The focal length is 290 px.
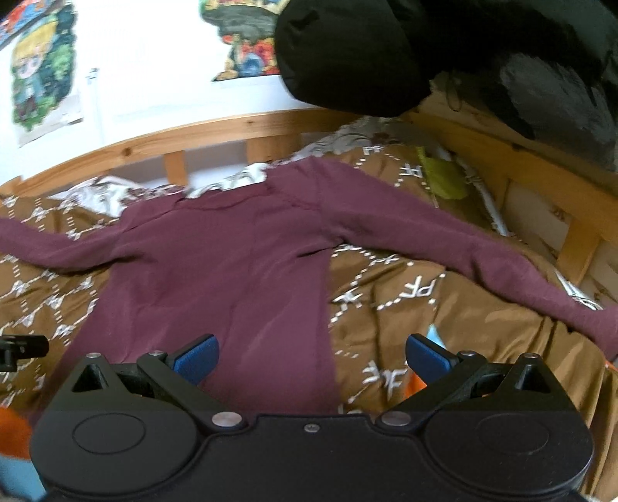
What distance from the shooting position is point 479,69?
26.6cm

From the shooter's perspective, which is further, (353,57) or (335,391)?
(353,57)

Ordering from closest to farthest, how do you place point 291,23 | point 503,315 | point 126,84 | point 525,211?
point 503,315 → point 291,23 → point 525,211 → point 126,84

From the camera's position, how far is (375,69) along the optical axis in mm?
305

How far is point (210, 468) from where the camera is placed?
0.040m

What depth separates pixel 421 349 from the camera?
0.111 meters

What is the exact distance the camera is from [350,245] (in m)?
0.385

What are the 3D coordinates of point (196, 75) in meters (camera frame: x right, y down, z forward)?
(-0.265, -0.434, 0.512)

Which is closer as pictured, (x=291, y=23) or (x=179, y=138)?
(x=291, y=23)

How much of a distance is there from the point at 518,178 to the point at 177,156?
25.71 inches

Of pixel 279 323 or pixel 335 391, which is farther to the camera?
pixel 279 323

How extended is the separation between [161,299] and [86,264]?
0.574 feet

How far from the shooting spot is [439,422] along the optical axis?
0.051 metres

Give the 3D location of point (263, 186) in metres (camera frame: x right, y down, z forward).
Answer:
(-0.079, -0.128, 0.447)

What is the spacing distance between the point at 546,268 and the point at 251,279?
385 mm

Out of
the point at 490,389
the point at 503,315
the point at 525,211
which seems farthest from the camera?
the point at 525,211

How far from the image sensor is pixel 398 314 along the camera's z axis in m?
0.273

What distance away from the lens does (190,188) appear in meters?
0.578

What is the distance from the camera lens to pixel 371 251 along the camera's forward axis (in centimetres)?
36.1

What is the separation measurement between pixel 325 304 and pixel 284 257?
98mm

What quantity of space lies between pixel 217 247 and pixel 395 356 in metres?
0.292

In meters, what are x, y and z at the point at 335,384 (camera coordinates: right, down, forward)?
(0.021, 0.109, 0.251)

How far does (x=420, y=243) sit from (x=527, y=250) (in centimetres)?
14.5
